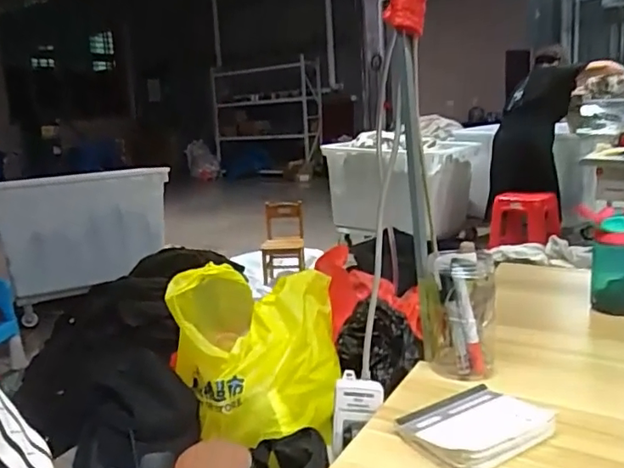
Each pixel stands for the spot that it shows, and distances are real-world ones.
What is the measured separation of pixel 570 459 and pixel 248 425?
367mm

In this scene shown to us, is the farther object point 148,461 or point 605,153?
point 605,153

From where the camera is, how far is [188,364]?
854 millimetres

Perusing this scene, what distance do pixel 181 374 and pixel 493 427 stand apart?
48.3 centimetres

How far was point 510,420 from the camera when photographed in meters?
0.587

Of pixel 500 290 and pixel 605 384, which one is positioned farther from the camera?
pixel 500 290

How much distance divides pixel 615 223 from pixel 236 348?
60.4 cm

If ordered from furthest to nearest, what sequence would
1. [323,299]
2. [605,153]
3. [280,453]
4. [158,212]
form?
1. [158,212]
2. [605,153]
3. [323,299]
4. [280,453]

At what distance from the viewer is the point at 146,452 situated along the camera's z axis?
2.402ft

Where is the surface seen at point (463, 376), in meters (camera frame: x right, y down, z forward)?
(0.189, 0.180, 0.705)

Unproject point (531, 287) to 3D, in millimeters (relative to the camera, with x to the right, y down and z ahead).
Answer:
(396, 96, 1011)

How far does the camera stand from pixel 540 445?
0.568 metres

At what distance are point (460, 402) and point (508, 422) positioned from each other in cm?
6.0

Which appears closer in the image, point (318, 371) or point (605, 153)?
point (318, 371)

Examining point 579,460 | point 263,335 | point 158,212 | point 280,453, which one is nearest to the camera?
point 579,460

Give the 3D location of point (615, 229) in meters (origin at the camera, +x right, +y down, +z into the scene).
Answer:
(0.462, -0.007, 0.856)

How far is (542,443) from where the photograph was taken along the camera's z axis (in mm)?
569

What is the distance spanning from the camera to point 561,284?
1.021 m

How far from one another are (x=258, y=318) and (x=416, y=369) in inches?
9.58

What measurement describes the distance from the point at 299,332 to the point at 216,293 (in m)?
0.206

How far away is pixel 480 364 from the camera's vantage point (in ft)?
2.396

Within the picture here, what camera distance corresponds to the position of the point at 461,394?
0.647 metres

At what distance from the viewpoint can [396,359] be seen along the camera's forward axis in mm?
843
